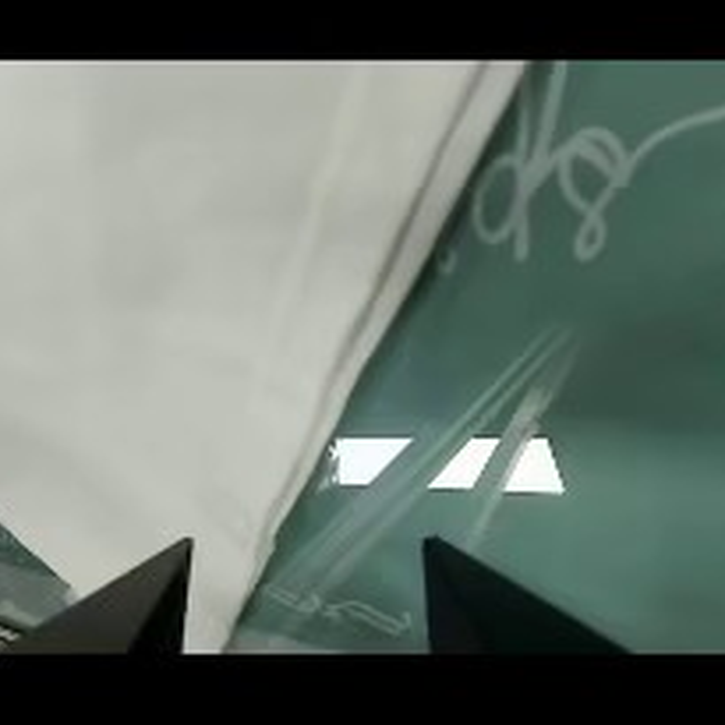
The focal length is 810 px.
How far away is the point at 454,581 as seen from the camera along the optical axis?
6.65 inches

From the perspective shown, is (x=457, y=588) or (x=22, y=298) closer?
(x=457, y=588)

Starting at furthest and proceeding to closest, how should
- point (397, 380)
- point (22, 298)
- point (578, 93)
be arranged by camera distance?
point (22, 298) → point (397, 380) → point (578, 93)

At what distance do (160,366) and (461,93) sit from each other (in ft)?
0.438

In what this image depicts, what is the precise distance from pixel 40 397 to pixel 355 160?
192mm

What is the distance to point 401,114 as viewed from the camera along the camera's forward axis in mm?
151

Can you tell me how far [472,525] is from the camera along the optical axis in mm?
197

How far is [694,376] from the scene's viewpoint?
14.5cm

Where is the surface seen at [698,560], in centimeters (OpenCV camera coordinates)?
(6.6, 3.9, 16.4)

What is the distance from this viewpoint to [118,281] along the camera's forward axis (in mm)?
231

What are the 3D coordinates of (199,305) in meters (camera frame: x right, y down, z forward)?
(-0.043, -0.015, 0.215)

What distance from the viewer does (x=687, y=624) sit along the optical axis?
6.88 inches

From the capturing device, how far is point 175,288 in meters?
0.217

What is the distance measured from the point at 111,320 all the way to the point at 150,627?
0.391ft

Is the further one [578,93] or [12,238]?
[12,238]

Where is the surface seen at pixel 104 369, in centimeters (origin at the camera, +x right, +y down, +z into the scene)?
(-8.5, 0.2, 26.1)

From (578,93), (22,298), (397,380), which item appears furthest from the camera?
(22,298)

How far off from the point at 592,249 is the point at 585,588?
8.4 cm

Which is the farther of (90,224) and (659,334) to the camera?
(90,224)

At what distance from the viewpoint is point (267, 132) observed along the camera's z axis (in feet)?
0.562

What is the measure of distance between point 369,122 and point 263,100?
26 mm

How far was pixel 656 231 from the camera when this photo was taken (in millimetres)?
136

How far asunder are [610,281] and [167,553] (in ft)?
0.355
